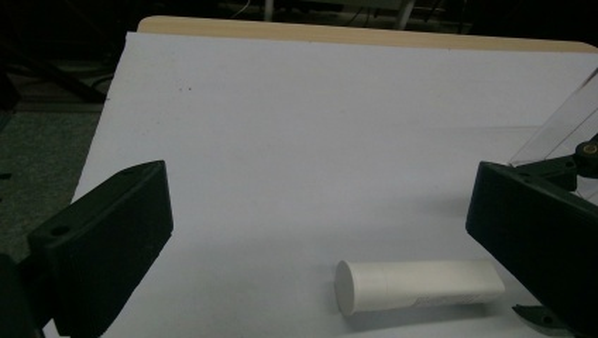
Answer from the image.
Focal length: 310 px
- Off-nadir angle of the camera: 43 degrees
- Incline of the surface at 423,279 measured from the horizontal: 10 degrees
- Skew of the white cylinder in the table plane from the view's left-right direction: 4 degrees
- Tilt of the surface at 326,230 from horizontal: 0 degrees
